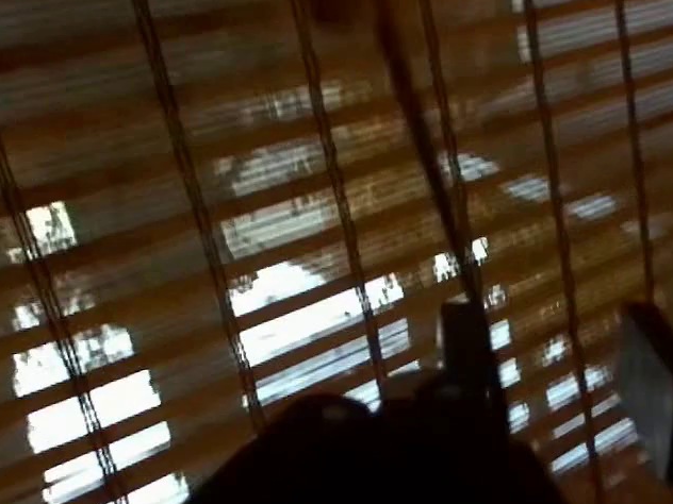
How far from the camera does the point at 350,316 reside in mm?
309

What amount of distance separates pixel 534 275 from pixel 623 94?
0.093 m

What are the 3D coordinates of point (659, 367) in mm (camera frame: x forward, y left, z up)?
(135, -58, -21)

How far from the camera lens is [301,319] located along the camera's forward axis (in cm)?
30.2

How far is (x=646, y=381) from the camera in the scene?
5.72 inches

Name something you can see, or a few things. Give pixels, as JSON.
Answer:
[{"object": "thin dark cord", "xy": [417, 118]}]

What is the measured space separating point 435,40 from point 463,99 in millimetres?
26

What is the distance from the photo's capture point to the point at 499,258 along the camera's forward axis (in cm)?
33.2

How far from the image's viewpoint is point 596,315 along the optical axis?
1.175 ft

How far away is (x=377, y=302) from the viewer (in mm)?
312

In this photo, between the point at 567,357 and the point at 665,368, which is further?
the point at 567,357

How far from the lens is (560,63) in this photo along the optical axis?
0.328 metres

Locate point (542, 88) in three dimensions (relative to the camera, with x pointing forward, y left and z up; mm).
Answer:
(327, -88, 70)

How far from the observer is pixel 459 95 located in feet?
1.022

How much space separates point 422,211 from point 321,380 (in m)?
0.078

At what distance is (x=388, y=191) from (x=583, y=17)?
0.386 feet
